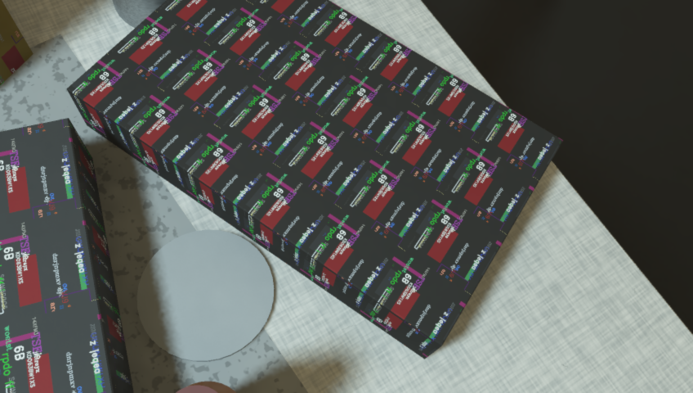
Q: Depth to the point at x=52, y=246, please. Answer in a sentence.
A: Measured from the camera, the point at x=52, y=246 is 364 millimeters away.
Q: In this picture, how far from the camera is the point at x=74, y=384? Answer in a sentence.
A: From the lens, the point at x=74, y=384 is about 333 millimeters away.
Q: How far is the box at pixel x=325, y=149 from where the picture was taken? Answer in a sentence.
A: The image puts the box at pixel x=325, y=149 at a depth of 421 millimeters.
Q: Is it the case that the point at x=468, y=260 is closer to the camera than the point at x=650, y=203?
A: Yes
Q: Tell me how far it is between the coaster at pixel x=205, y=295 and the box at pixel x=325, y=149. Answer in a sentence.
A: Between the coaster at pixel x=205, y=295 and the box at pixel x=325, y=149, the distance is 132 millimeters.
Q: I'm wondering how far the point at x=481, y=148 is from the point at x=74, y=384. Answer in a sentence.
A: The Euclidean distance from the point at x=74, y=384 to the point at x=481, y=148 measures 304 millimeters.
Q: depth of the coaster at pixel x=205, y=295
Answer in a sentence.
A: Looking through the camera, the coaster at pixel x=205, y=295 is about 416 millimeters away.
